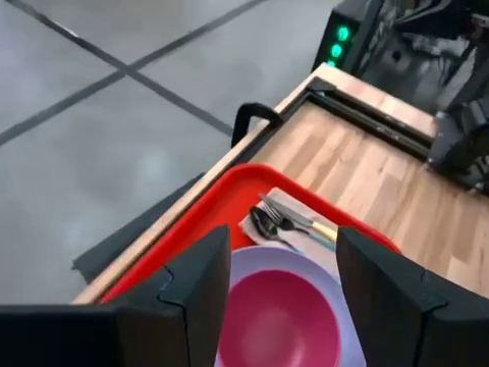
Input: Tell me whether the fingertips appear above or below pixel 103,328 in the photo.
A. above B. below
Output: A
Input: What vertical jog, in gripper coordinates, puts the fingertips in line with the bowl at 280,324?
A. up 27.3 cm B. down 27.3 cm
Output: B
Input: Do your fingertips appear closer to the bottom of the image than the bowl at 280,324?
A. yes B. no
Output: B
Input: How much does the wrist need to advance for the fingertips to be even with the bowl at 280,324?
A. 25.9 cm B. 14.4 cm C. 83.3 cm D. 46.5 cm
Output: A
